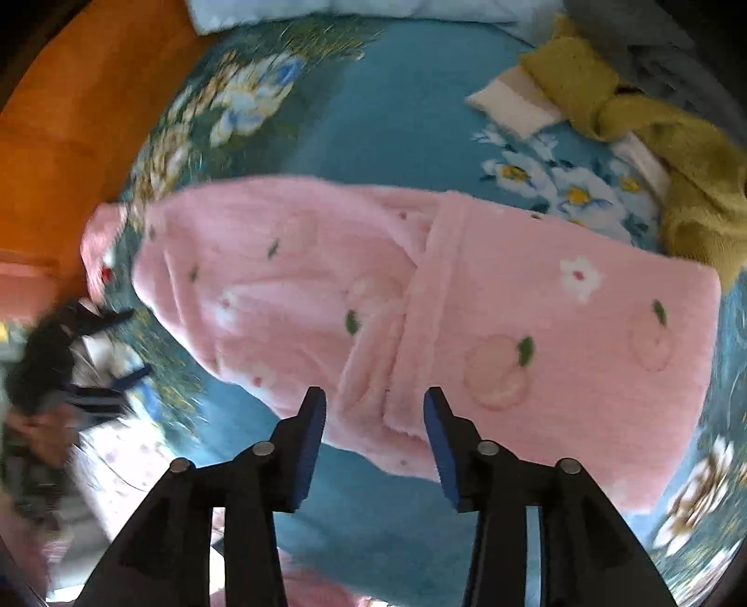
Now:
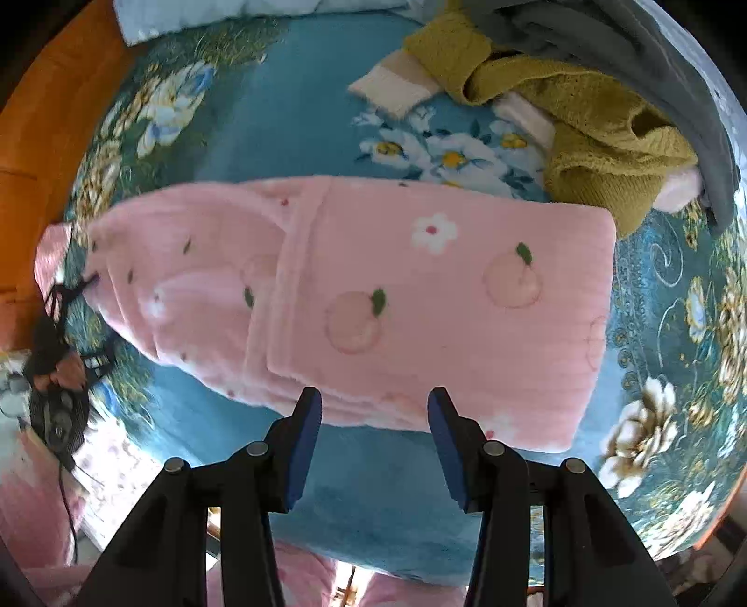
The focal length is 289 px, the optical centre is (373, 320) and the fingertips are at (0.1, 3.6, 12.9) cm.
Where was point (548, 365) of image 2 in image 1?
[661, 427]
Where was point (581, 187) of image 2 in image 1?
[691, 242]
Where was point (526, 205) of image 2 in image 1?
[657, 259]
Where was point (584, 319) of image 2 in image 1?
[696, 384]
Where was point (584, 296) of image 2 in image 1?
[700, 361]
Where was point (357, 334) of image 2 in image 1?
[500, 388]
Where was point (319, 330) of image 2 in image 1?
[458, 378]
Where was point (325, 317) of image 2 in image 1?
[465, 363]
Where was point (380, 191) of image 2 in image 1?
[520, 222]
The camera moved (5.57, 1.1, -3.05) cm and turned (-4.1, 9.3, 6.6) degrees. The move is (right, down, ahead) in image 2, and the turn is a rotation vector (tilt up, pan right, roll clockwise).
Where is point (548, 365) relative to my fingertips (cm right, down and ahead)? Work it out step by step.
Match in image 1: (661, 427)
Lens distortion: too large to triangulate
Estimated depth ≈ 17.8 cm
Right of the camera ≈ 12.5 cm
Down from the camera ≈ 3.2 cm
Offset = (right, down, depth) − fingertips = (12.5, 3.2, 17.8) − (0.1, 3.6, 12.9) = (12.4, -0.4, 4.9) cm
Between the fingers? no
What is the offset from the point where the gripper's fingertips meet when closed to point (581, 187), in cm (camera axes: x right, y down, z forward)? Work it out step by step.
Match in image 1: (691, 242)
Lens distortion: too large to triangulate
Estimated depth ≈ 17.6 cm
Right of the camera ≈ 17.4 cm
Down from the camera ≈ -11.2 cm
Offset = (right, down, depth) − fingertips = (17.4, -11.2, 17.6) − (0.1, 3.6, 12.9) = (17.3, -14.8, 4.7) cm
Between the fingers? no
